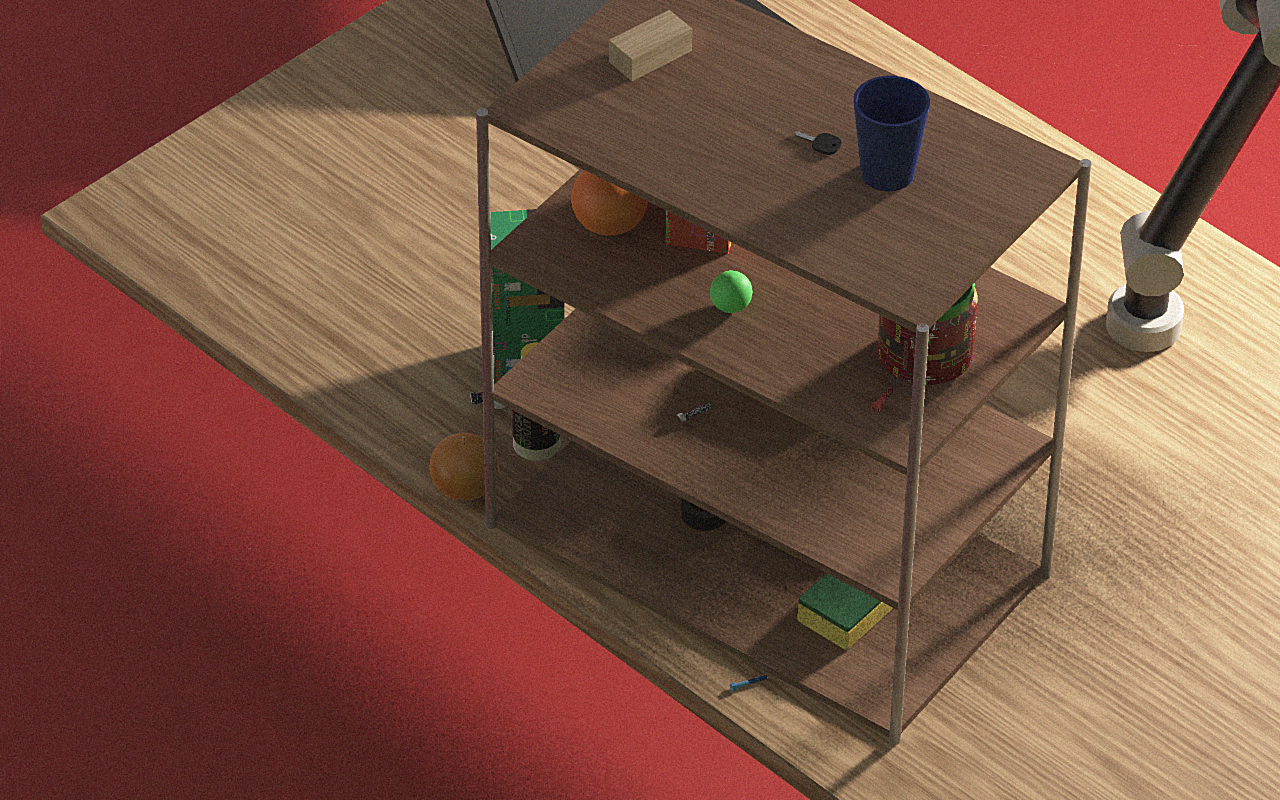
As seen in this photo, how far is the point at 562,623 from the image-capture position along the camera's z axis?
5603mm

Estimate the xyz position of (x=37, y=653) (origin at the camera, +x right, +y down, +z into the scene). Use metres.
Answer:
(-0.711, 0.299, 5.563)

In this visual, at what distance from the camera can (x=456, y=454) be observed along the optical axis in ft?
15.575

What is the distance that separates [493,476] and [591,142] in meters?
0.490

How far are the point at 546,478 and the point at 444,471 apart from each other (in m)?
0.113

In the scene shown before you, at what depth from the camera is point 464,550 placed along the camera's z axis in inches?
223.90

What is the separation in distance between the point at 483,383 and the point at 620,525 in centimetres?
23.6

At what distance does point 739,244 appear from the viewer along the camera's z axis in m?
4.261

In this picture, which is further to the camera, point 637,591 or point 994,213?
point 637,591

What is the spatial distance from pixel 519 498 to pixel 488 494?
6.0 cm

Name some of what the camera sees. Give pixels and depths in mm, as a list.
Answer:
- ball [731, 291]: 4420 mm
- key [822, 142]: 4344 mm

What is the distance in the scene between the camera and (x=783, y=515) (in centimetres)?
451.1

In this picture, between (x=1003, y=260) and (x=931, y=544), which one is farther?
(x=1003, y=260)

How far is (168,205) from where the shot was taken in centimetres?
510.2

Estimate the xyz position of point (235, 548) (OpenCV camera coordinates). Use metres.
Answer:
(-0.488, 0.179, 5.687)

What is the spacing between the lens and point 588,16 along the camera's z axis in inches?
206.02

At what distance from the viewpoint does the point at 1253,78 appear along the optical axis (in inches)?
185.32

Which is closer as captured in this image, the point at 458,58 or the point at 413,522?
the point at 458,58
